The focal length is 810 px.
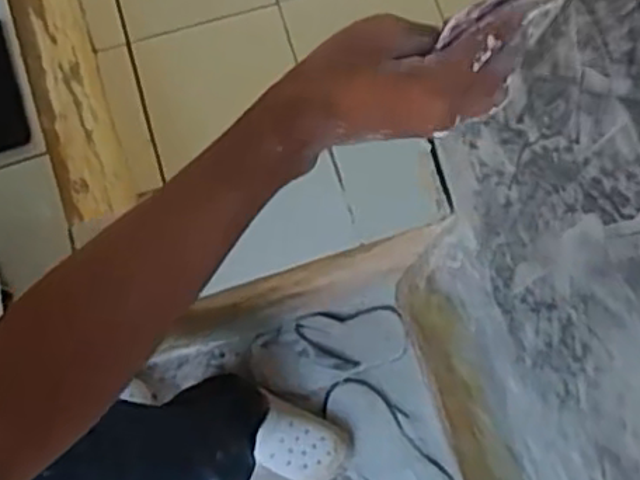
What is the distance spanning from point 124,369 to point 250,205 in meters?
0.11

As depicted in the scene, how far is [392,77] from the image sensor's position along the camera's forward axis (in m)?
0.43

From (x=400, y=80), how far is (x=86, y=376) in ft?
0.75

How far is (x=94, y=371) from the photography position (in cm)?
42.5

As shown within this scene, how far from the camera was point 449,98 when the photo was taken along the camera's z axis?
1.432ft

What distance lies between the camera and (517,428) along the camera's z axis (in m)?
0.94

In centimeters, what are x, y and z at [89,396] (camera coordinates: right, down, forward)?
(-11.9, 7.9, 42.0)

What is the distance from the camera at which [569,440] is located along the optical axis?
793 millimetres

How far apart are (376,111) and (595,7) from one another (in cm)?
15.5

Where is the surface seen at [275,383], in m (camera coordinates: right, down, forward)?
(-0.081, 0.248, 1.457)

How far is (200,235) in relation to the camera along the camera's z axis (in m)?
0.46

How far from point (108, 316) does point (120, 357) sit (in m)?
0.02

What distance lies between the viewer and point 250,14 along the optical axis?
1.57m

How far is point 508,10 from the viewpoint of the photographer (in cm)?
42.8

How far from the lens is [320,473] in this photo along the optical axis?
4.521ft

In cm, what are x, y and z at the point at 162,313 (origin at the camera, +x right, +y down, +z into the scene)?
(-8.7, 3.9, 44.5)

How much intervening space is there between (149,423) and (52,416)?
1.538 ft
